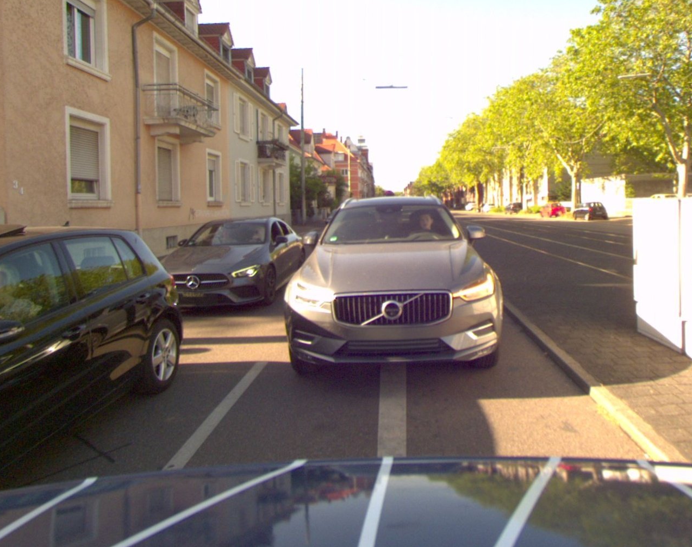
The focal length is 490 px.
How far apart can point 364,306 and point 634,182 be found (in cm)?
4535

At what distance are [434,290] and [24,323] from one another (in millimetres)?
2814

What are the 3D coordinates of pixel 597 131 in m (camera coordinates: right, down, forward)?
(20.74, -11.54, 37.82)

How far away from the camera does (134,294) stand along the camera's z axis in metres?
4.36

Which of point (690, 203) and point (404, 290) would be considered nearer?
point (404, 290)

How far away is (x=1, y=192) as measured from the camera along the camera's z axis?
9734 mm

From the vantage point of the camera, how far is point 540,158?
47595mm

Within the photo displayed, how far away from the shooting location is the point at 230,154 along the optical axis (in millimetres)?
22242

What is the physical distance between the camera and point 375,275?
14.4ft

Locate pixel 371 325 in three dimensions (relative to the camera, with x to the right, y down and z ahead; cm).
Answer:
(22, 39, 392)

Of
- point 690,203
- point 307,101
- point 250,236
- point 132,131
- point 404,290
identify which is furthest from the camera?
point 307,101

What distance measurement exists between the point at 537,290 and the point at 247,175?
19.4 m

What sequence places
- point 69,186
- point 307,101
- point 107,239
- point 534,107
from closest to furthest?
1. point 69,186
2. point 107,239
3. point 307,101
4. point 534,107

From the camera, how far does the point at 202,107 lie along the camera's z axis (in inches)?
745

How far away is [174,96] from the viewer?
1656cm

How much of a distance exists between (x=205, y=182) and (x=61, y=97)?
27.2 ft

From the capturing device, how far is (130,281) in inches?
176

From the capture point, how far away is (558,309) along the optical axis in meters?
7.02

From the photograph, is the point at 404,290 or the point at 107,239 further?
the point at 107,239

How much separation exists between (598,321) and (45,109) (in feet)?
37.1

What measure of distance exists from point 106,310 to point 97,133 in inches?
416

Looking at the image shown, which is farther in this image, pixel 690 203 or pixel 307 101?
pixel 307 101

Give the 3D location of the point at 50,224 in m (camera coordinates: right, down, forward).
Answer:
(-6.20, -1.10, 11.04)
